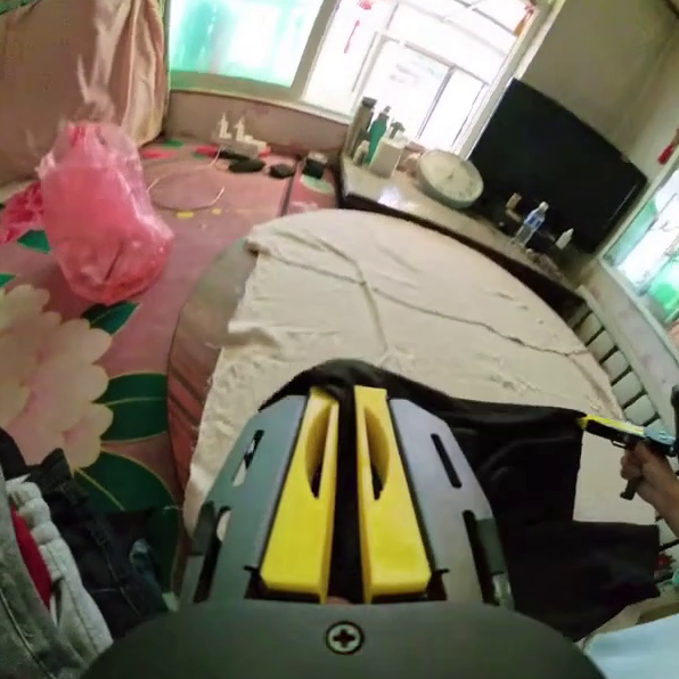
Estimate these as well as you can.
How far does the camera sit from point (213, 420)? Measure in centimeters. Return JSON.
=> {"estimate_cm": 44.9}
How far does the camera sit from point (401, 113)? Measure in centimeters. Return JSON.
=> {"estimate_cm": 175.5}
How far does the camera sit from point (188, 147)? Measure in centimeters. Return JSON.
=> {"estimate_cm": 152.0}
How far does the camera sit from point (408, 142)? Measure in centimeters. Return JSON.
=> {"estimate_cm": 177.0}
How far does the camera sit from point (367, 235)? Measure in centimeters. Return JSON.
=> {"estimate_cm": 106.7}
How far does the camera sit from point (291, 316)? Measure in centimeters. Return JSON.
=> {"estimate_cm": 66.4}
